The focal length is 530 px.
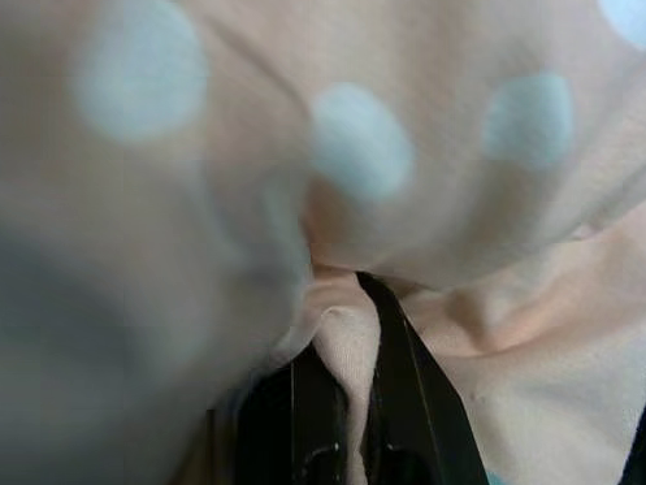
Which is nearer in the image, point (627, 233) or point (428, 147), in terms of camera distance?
point (428, 147)

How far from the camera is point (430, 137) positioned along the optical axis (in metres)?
0.060

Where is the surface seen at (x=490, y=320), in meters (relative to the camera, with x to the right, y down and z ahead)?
(0.031, 0.014, 0.100)

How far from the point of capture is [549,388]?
104 millimetres

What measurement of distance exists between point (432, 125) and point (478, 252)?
3.2 centimetres

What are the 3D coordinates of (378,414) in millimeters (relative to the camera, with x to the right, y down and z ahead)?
(7, 23, 71)

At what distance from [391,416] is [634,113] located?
0.163 feet

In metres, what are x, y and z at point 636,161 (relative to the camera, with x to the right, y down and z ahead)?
(0.044, -0.011, 0.076)

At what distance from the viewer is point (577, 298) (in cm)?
10.4

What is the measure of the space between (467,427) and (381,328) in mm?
17

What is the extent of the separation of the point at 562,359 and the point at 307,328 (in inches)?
2.31

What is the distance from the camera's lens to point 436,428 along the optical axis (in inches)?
2.71

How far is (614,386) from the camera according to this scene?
106 millimetres

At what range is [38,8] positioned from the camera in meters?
0.067

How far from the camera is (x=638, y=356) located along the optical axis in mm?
104

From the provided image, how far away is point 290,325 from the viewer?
71 millimetres

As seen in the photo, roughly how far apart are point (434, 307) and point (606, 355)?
3.6 centimetres

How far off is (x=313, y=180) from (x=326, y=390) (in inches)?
1.19

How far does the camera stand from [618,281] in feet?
0.343

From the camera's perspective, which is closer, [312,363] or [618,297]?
[312,363]

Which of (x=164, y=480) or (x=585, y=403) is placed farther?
(x=585, y=403)
